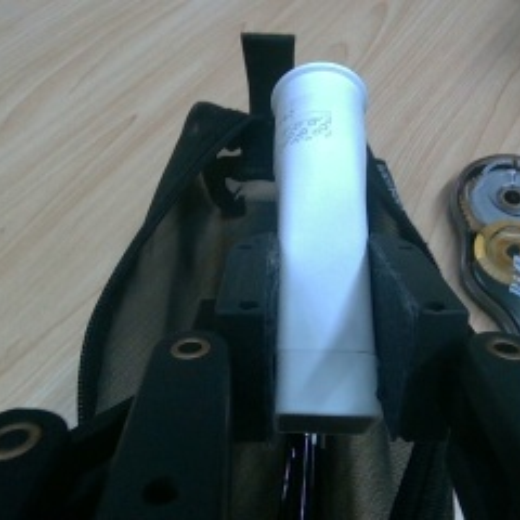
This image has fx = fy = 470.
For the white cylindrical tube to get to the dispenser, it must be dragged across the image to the right.
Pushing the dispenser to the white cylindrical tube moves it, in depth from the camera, closer
